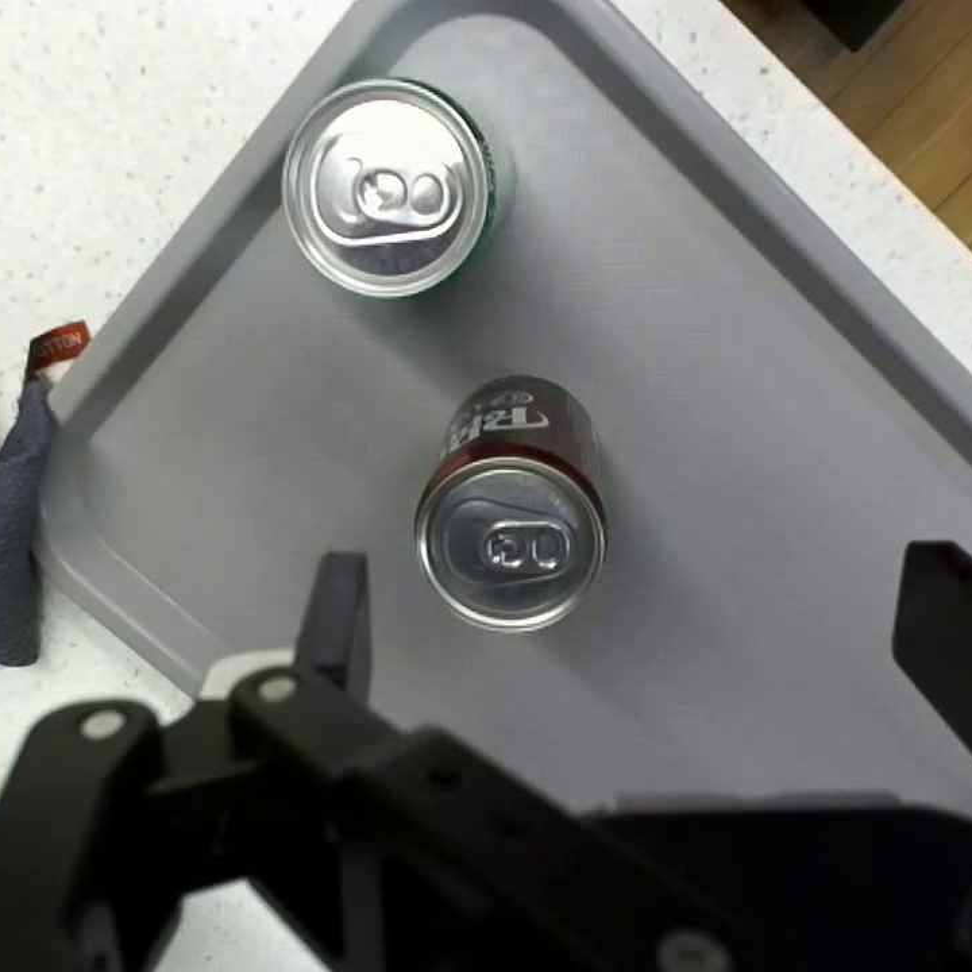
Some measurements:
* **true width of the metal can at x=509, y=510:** 52 mm
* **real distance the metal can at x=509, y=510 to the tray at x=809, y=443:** 151 mm
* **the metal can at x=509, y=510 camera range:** 278 mm
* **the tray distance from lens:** 370 mm
